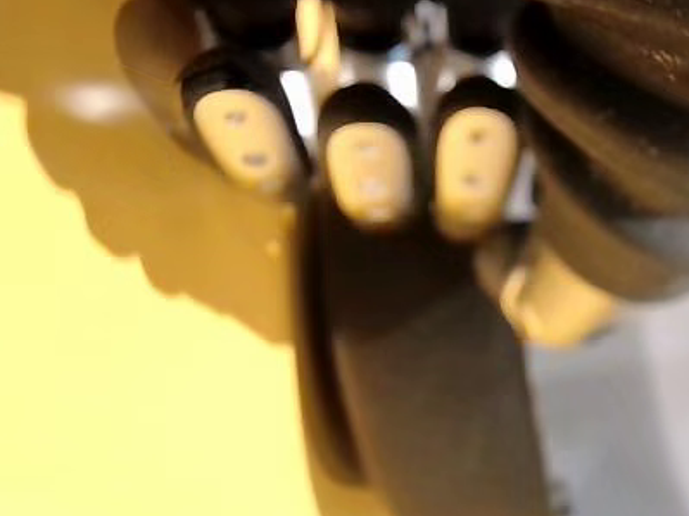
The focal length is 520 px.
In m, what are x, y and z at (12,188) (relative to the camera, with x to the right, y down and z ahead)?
(-0.041, -0.008, 0.070)

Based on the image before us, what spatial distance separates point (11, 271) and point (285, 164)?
43 millimetres

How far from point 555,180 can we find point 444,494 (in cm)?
10.8

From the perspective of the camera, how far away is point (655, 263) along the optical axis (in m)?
0.062

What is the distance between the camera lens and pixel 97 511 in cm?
7.3

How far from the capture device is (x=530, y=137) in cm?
6.5

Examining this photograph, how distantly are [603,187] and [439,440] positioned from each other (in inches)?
3.83

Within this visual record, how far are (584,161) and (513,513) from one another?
0.119 metres

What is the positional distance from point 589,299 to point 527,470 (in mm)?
78

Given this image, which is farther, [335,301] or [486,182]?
[335,301]

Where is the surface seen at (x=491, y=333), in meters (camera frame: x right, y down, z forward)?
(0.032, 0.017, 0.111)

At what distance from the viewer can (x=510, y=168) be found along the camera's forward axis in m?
0.088

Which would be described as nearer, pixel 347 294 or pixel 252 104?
pixel 252 104

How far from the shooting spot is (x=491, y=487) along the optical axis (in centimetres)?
13.7

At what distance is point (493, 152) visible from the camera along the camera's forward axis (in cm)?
8.4

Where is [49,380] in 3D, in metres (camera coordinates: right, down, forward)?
(-0.037, 0.016, 0.070)

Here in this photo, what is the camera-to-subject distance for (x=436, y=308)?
0.374 feet

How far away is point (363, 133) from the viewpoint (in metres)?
0.084

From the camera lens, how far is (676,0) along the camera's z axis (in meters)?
0.039

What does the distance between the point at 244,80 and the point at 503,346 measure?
75 mm

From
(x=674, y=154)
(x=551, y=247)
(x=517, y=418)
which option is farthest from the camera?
(x=517, y=418)

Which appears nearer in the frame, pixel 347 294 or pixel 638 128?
pixel 638 128

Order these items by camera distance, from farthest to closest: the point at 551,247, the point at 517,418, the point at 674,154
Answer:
the point at 517,418 → the point at 551,247 → the point at 674,154
